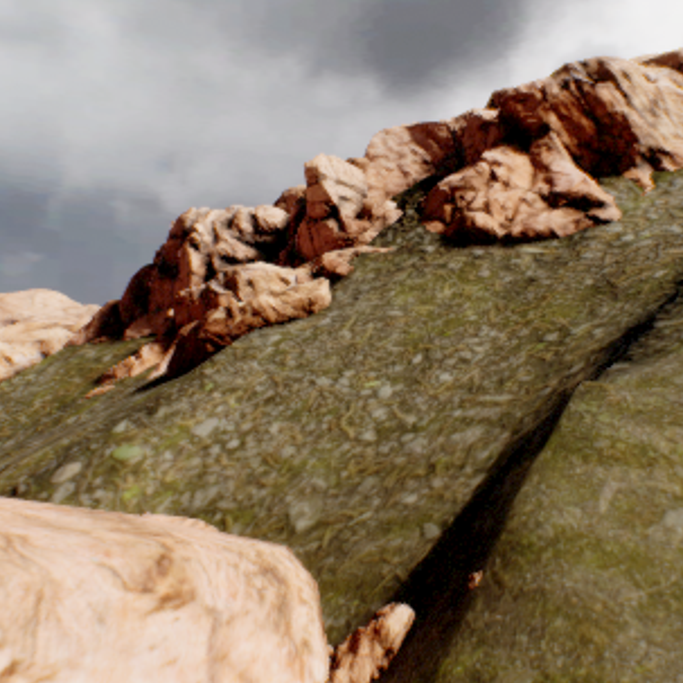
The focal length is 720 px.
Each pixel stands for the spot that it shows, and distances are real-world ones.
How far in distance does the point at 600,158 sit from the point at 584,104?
4569mm

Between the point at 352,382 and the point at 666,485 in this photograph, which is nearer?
the point at 666,485

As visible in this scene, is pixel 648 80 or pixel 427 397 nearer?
pixel 427 397

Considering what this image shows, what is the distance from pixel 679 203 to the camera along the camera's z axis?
46532mm

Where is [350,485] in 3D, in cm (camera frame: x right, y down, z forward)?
(49, 554, 2929)

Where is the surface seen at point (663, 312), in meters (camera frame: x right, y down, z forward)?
(12.89, -1.21, 27.65)

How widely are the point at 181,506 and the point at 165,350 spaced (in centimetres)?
2750

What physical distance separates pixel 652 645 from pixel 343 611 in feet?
34.8

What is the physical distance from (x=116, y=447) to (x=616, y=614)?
27945 mm

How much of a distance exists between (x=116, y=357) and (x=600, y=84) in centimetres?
4635

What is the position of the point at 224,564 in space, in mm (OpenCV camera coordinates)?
(-2260, 4375, 15319)

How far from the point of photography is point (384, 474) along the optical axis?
28979 millimetres

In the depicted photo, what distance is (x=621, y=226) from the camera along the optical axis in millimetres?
46507

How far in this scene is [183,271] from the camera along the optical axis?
220ft

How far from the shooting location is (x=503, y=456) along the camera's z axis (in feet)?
83.4

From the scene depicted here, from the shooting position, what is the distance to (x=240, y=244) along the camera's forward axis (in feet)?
227

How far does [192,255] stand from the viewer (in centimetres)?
6676

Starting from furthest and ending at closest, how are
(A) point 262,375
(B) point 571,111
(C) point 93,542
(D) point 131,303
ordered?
(D) point 131,303
(B) point 571,111
(A) point 262,375
(C) point 93,542

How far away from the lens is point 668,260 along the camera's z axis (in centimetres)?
3723

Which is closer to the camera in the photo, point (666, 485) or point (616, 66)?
point (666, 485)

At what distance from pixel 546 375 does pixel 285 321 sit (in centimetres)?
2005

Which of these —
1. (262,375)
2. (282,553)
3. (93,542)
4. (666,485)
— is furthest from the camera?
(262,375)

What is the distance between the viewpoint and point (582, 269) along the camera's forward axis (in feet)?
138
